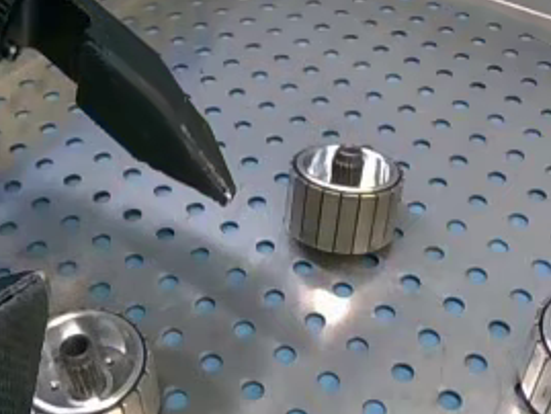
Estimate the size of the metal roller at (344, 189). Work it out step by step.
Physical size ≈ 3.3 cm
Opposite edges: (340, 253), (348, 145)
Apparent size = √((348 − 340)² + (253 − 145)²) = 108 px
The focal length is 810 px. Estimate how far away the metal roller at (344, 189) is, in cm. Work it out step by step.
Depth = focal length × physical size / apparent size = 810 × 3.3 / 108 = 24.8 cm
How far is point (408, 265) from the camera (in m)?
0.253
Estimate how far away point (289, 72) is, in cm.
32.6
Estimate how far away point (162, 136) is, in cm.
19.5
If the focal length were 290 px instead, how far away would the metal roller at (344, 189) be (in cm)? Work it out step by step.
Depth = focal length × physical size / apparent size = 290 × 3.3 / 108 = 8.9 cm
